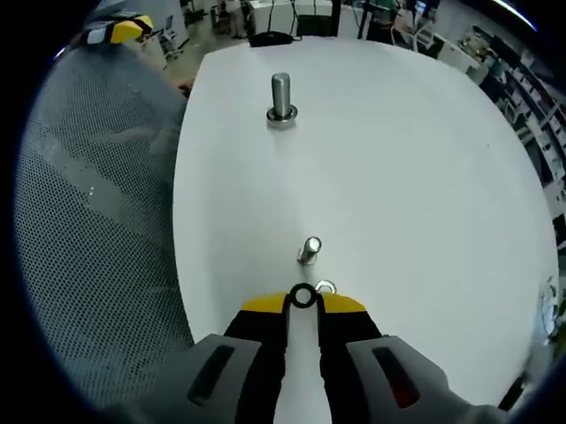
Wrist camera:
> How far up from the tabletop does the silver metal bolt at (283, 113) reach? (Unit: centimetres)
7.1
